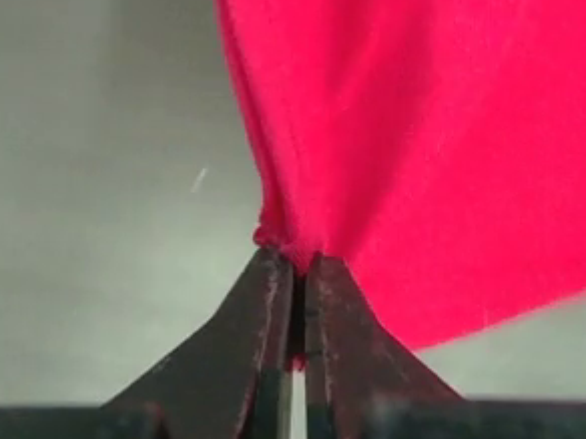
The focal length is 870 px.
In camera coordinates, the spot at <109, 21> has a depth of 34.5 centimetres.
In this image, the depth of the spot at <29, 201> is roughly 34.2 centimetres.
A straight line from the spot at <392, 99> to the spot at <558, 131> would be 8.0 centimetres long.
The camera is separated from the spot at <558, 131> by 36.7 centimetres.
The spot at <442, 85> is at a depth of 34.0 centimetres.
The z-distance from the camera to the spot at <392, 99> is 33.9 centimetres.
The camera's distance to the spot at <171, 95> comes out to 35.1 centimetres.
